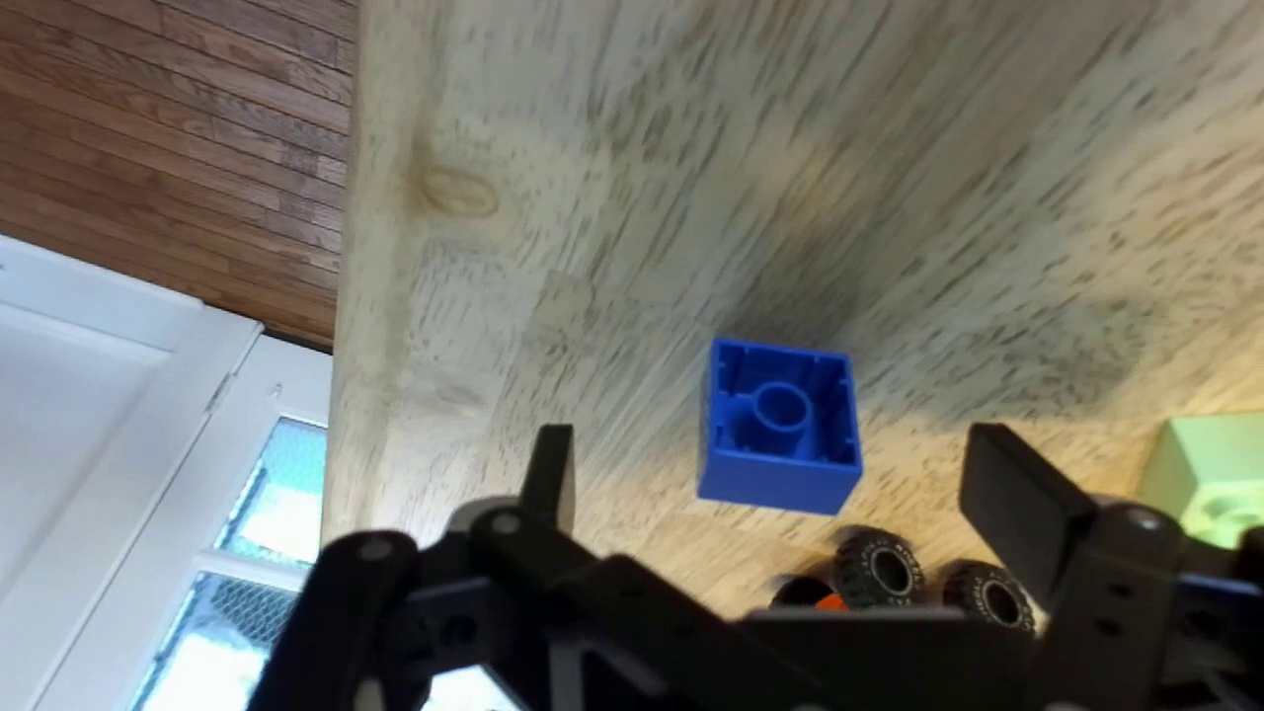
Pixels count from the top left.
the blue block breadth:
3 cm
